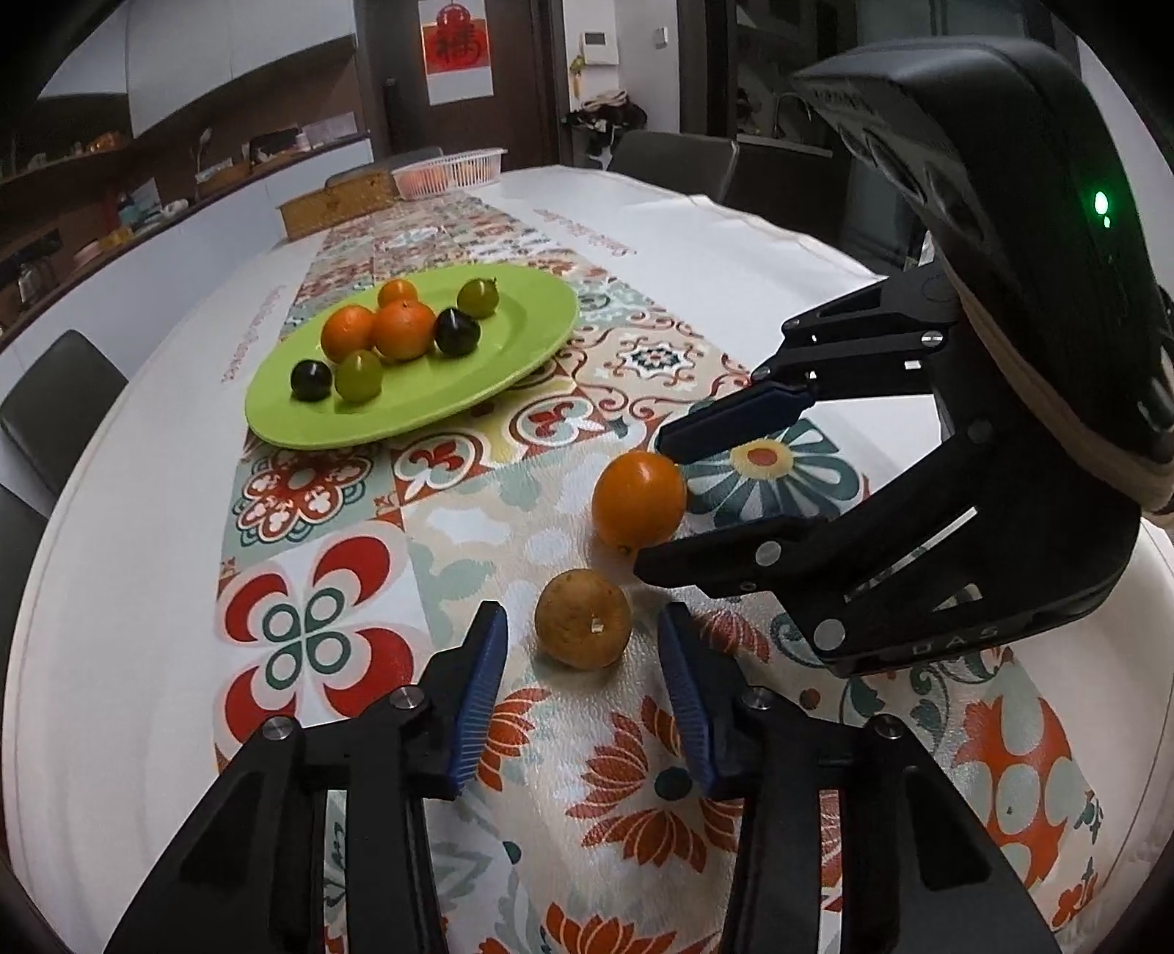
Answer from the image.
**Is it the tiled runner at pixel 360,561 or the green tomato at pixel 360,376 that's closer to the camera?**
the tiled runner

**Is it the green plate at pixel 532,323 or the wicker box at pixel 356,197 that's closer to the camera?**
the green plate

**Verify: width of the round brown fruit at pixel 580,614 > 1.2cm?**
yes

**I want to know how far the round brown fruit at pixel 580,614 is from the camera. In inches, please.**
4.6in

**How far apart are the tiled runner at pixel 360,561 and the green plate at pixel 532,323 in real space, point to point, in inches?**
6.6in

